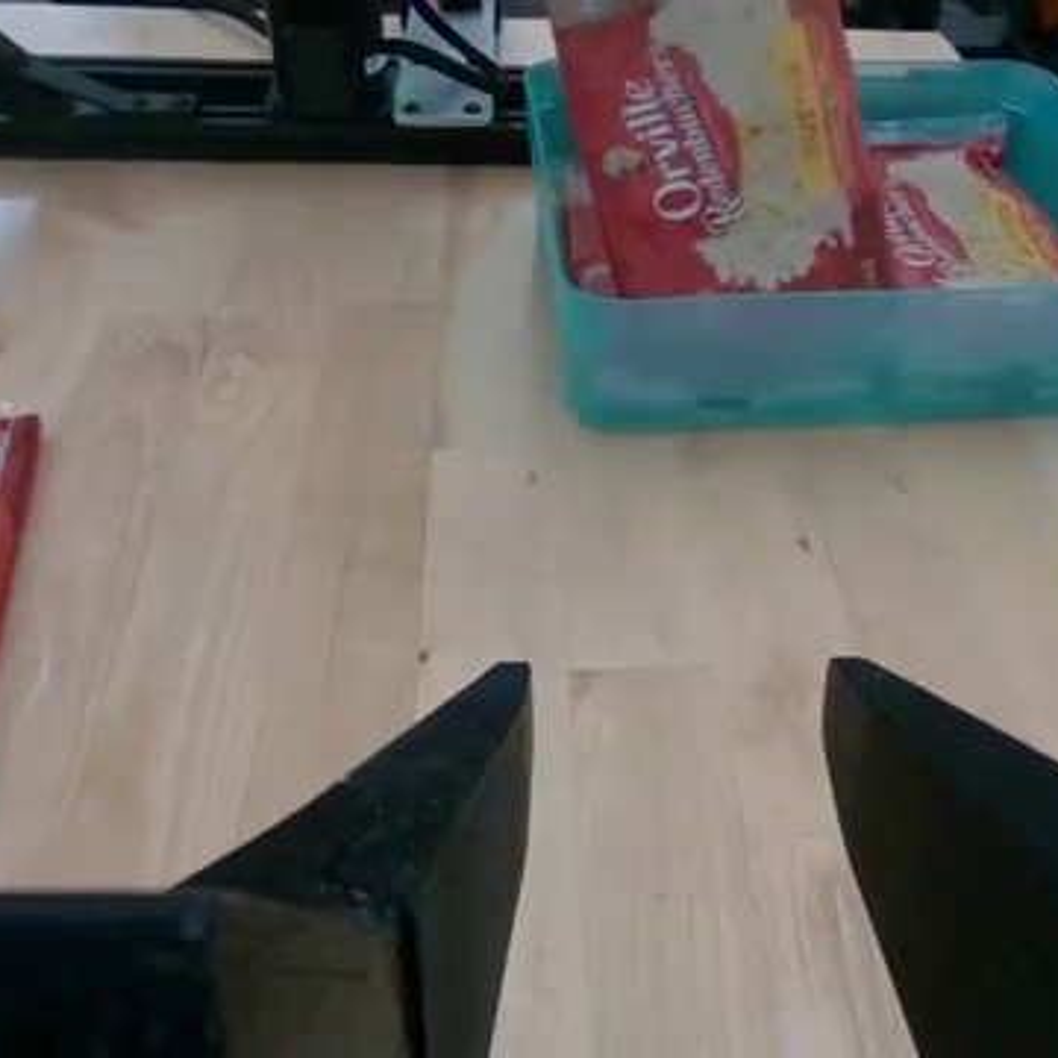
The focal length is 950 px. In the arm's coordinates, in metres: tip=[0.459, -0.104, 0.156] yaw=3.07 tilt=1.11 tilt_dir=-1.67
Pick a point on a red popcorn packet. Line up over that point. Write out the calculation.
Red popcorn packet: pixel (700, 139)
Going straight down, the gripper lands: below the picture
Error right in the picture ≈ 0.037 m
Error up in the picture ≈ 0.286 m
Picture right, in the arm's axes = (cos(yaw), sin(yaw)) = (cos(3.07), sin(3.07)) = (-0.997, 0.072)
Picture up, in the arm's axes = (-sin(yaw), cos(yaw)) = (-0.072, -0.997)
Move = error right × picture right + error up × picture up = 0.037 × (-0.997, 0.072) + 0.286 × (-0.072, -0.997) = (-0.057, -0.282) m
New position = tip + move = (0.459, -0.104) + (-0.057, -0.282) = (0.402, -0.386) m
Length of the move = √((-0.057)² + (-0.282)²) = 0.288 m
Already lined up (within 0.02 m)? 0.288 ≥ 0.02, so no
